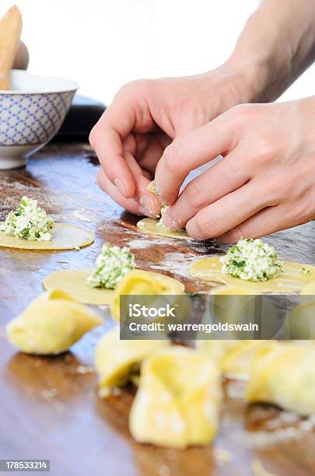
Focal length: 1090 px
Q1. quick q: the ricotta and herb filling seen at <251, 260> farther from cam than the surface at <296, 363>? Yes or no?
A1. yes

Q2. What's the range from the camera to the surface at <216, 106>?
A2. approximately 72.4 cm

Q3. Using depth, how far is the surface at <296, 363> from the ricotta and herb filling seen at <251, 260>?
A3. approximately 14.0 cm

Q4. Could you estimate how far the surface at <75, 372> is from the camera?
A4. approximately 49.4 cm

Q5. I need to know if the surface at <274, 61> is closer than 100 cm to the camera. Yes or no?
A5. yes

